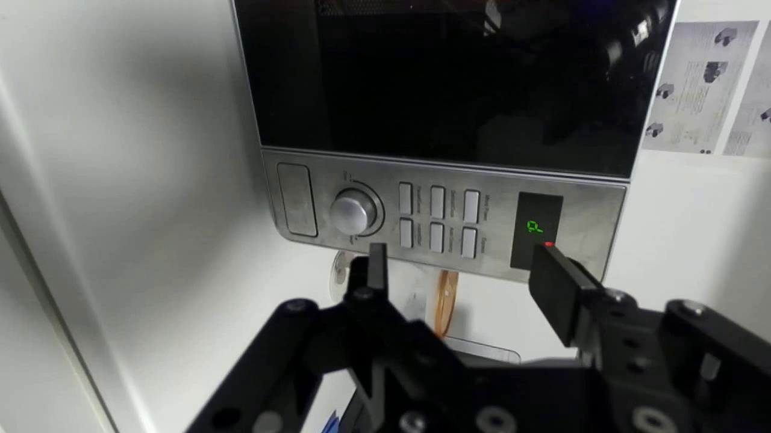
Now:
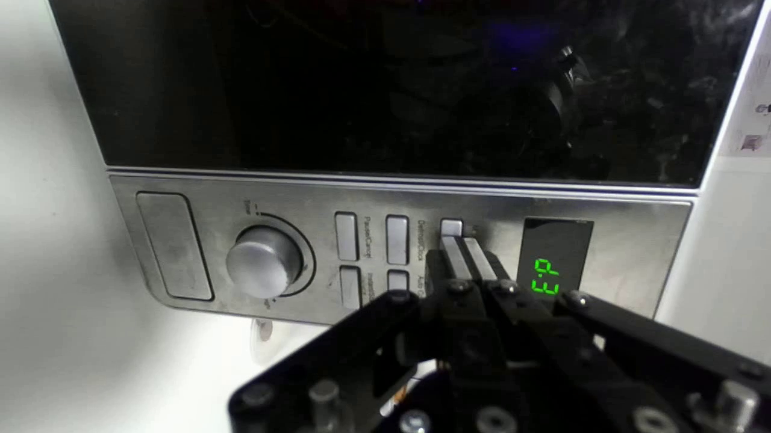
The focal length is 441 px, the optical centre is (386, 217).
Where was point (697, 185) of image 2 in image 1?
[628, 176]
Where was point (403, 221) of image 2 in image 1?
[441, 190]
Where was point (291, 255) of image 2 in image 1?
[370, 209]
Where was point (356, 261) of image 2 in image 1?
[411, 215]
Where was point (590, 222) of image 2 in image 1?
[561, 196]
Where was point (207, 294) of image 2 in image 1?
[313, 232]
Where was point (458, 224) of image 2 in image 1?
[476, 193]
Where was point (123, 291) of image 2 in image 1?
[258, 228]
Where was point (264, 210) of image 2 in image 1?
[355, 178]
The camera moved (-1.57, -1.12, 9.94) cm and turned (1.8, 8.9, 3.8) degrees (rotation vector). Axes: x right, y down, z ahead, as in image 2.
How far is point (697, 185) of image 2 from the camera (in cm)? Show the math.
In image 1: (628, 176)
Lens distortion: small
With the camera's turn undone = (628, 176) rotated by (-1.8, -8.9, -3.8) degrees = (542, 180)
Shift in x = 542 − 697 = -155 px
Pixels from centre = 542 − 386 = 156 px
Depth = (focal length × move right − pixels from centre × move ahead) ÷ shift = (441 × (-1.57) − 156 × 9.94) ÷ (-155) = (-692.37 − 1550.64) ÷ (-155) = -2243.01 ÷ (-155) = 14.5 cm
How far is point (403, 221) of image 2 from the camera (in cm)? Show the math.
In image 1: (441, 190)
Lens distortion: small
With the camera's turn undone = (441, 190) rotated by (-1.8, -8.9, -3.8) degrees = (371, 203)
Shift in x = 371 − 403 = -32 px
Pixels from centre = 371 − 386 = -15 px
Depth = (focal length × move right − pixels from centre × move ahead) ÷ shift = (441 × (-1.57) − (-15) × 9.94) ÷ (-32) = (-692.37 − (-149.1)) ÷ (-32) = -543.27 ÷ (-32) = 17.0 cm
